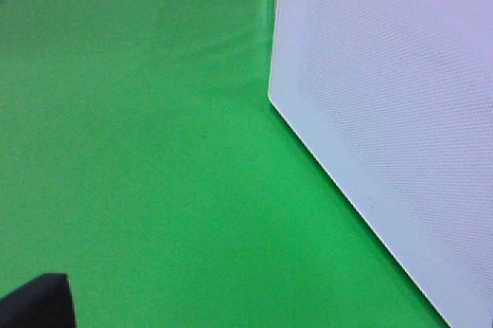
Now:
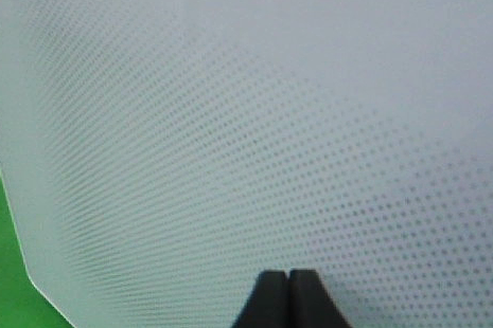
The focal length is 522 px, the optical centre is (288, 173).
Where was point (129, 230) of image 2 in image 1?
[343, 54]
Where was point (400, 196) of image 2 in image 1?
[457, 36]
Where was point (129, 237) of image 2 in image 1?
[342, 58]
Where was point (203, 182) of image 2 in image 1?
[386, 30]
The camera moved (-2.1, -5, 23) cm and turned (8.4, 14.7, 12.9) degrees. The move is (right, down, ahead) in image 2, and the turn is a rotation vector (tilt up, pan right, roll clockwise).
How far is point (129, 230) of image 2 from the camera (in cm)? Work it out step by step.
Same point in image 1: (343, 54)
Lens distortion: small
Without the rotation = (343, 54) rotated by (-8.4, -14.7, -12.9) degrees = (190, 137)
Disparity in y = 137 - 230 = -93 px
Pixels from centre = 137 - 173 = -36 px
Depth = (focal length * move down - pixels from centre * move ahead) / disparity = (522 * (-5) - (-36) * 23) / (-93) = (-2610 - (-828)) / (-93) = -1782 / (-93) = 19.2 cm
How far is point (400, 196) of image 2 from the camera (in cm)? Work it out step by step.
Same point in image 1: (457, 36)
Lens distortion: small
Without the rotation = (457, 36) rotated by (-8.4, -14.7, -12.9) degrees = (292, 102)
Disparity in x = 292 - 400 = -108 px
Pixels from centre = 292 - 288 = 4 px
Depth = (focal length * move right - pixels from centre * move ahead) / disparity = (522 * (-2.1) - 4 * 23) / (-108) = (-1096.2 - 92) / (-108) = -1188.2 / (-108) = 11.0 cm
